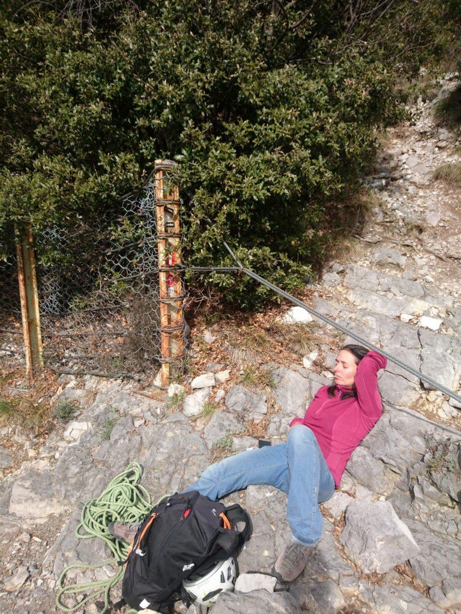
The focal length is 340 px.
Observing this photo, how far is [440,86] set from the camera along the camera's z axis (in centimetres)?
535

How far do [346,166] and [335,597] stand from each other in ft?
12.7

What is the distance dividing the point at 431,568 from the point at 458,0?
672 cm

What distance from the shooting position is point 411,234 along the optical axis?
4.69 m

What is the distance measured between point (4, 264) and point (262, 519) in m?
3.93

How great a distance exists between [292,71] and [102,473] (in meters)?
4.05

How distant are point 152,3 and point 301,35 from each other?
5.19 ft

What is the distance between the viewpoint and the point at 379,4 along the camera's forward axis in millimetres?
4105

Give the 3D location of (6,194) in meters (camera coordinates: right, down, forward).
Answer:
(-2.06, -1.04, 3.17)

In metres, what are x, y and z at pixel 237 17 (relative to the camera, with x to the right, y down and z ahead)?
(0.06, -2.72, 3.22)

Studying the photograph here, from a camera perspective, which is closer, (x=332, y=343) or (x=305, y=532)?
(x=305, y=532)

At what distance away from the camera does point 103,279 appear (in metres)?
3.70

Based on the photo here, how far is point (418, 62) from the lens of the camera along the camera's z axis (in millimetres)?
4379

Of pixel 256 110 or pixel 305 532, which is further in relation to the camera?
pixel 256 110

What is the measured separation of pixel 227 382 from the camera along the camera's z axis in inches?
132

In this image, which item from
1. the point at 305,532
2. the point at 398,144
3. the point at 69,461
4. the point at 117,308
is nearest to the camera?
the point at 305,532

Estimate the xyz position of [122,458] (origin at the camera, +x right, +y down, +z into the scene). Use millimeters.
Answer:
(-952, 1331, 3021)

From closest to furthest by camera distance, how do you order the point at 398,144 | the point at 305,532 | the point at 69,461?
the point at 305,532 < the point at 69,461 < the point at 398,144

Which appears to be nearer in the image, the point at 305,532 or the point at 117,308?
the point at 305,532

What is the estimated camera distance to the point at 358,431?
255 centimetres

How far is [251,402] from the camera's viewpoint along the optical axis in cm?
317

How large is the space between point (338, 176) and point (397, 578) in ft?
11.1

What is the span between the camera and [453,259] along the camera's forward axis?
4.36 metres
